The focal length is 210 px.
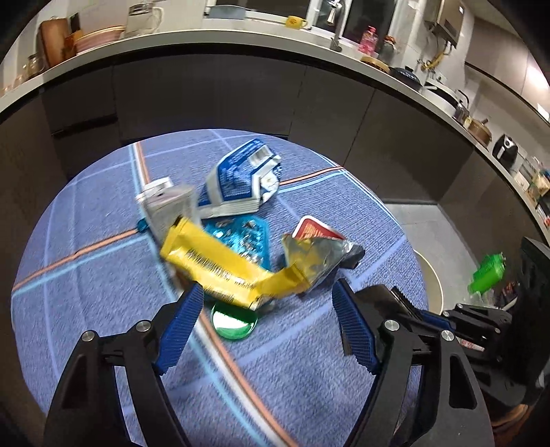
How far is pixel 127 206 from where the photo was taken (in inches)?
8.68

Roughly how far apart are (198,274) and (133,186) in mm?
187

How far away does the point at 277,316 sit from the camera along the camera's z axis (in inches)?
6.91

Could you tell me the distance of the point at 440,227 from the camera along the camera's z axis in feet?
4.44

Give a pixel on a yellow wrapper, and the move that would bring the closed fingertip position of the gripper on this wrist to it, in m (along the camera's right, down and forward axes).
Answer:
(220, 268), offset (-0.039, -0.005, 0.032)

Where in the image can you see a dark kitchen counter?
[240, 45]

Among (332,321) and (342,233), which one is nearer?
(332,321)

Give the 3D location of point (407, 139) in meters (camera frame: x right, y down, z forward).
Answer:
(0.767, -0.512, 0.917)

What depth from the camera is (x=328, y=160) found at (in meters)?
0.37

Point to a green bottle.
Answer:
(487, 271)

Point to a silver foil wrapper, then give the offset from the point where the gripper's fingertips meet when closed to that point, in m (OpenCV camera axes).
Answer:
[319,254], offset (0.043, -0.015, 0.047)

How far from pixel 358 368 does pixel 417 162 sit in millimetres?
1406

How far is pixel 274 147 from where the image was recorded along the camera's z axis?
365 mm

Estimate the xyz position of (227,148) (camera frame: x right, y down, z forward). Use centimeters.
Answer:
(-7.4, -14.3, 34.1)

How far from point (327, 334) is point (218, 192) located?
0.560ft

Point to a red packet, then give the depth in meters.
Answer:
(316, 230), 0.232 meters

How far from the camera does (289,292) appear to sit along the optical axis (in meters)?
0.16

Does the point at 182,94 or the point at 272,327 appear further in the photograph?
the point at 182,94

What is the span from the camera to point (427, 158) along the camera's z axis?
1.07m

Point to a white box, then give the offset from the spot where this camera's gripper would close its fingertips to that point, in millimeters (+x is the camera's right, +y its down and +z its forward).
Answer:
(165, 203), offset (-81, -56, 19)

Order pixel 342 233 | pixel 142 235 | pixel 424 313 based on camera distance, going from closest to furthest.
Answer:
pixel 424 313 < pixel 142 235 < pixel 342 233

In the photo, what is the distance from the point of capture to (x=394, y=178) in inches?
45.49

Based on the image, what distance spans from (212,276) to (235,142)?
28.0 cm
